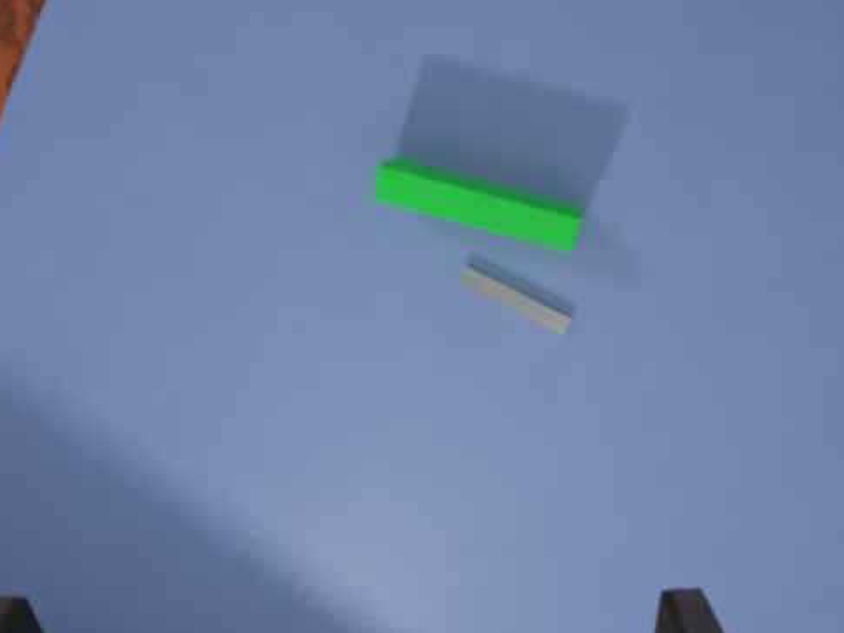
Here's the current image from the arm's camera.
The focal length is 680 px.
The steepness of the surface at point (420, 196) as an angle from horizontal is 0 deg.
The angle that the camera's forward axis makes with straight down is 23 deg.
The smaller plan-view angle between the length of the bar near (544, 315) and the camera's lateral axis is 24 deg.
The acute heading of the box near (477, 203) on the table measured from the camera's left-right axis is 12 deg.
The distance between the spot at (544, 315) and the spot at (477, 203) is 2.9 inches.
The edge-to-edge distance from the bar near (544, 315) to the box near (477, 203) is 1.1 inches.
